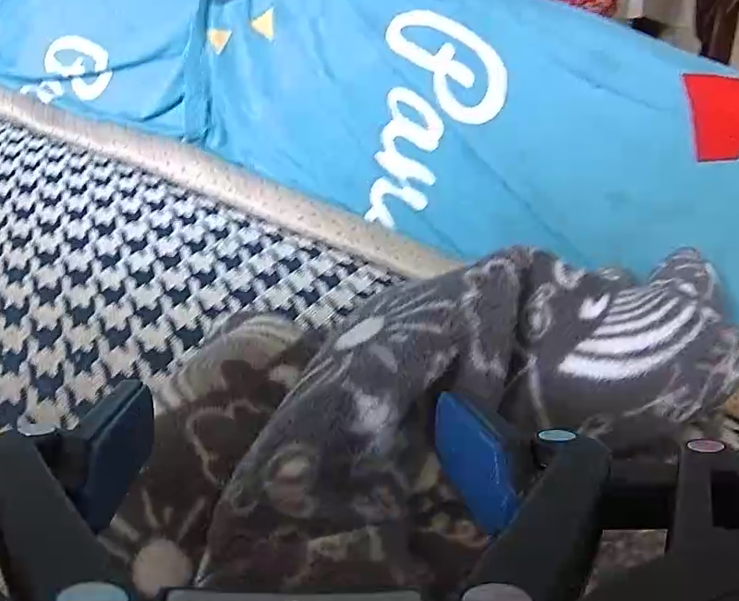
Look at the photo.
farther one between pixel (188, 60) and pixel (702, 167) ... pixel (188, 60)
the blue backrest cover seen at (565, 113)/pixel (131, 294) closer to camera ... pixel (131, 294)
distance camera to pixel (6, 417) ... 25 centimeters
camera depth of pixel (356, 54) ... 42 centimeters
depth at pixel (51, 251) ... 34 centimeters
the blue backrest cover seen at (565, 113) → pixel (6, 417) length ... 33 centimeters
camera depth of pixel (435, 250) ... 41 centimeters
